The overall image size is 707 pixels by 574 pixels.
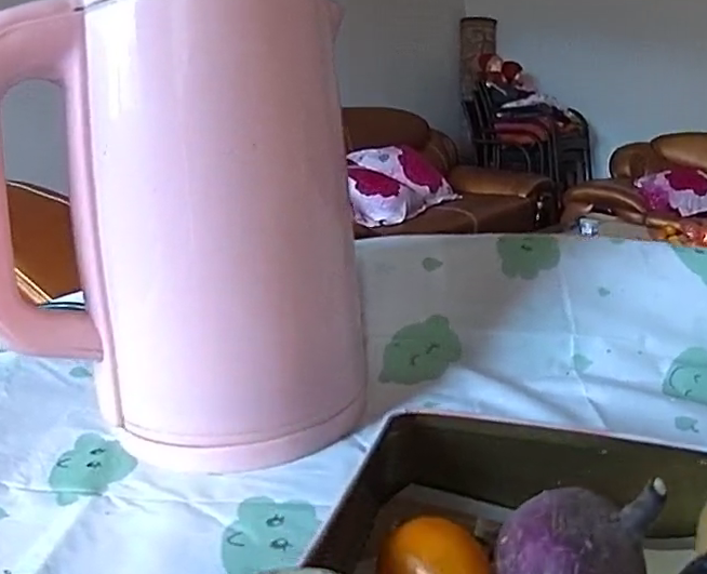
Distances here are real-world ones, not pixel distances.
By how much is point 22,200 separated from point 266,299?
113.7cm

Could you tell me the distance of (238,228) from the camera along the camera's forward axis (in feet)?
0.900

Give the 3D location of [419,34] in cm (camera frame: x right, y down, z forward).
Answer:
(45.3, -170.1, 416.0)

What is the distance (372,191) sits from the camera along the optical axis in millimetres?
2742

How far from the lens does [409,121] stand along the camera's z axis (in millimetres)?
3683

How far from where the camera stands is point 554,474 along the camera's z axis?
0.771ft

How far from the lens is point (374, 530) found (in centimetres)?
23.4

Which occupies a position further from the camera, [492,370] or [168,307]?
[492,370]

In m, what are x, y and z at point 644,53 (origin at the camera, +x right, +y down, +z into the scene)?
(1.895, -1.648, 3.906)

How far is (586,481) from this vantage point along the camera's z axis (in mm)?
231

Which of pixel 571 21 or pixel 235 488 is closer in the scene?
pixel 235 488

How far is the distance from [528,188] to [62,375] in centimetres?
338.7

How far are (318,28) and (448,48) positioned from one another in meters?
4.510

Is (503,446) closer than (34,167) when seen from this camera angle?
Yes

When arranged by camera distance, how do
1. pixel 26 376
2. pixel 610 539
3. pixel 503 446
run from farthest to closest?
pixel 26 376 → pixel 503 446 → pixel 610 539

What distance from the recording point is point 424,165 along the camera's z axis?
3258 mm

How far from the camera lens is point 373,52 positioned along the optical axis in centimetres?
380.8

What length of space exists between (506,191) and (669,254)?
3.124m

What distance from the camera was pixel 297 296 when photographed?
0.293m

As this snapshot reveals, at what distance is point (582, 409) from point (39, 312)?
0.908 ft

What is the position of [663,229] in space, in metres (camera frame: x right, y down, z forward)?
(1.059, -0.252, 2.117)

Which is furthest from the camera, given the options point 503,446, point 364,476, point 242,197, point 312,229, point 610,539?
point 312,229
